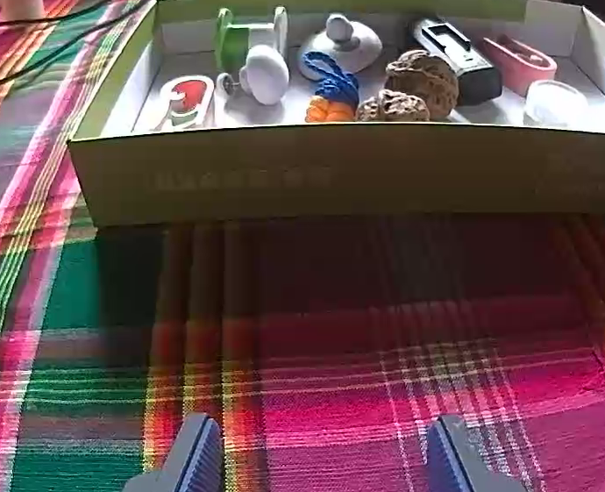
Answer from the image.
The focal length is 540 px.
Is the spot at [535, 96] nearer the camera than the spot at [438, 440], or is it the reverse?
the spot at [438, 440]

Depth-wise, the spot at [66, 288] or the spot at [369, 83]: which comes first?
the spot at [66, 288]

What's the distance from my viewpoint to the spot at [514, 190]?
171 mm

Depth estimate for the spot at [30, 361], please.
142 mm

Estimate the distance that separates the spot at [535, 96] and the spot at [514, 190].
69 mm

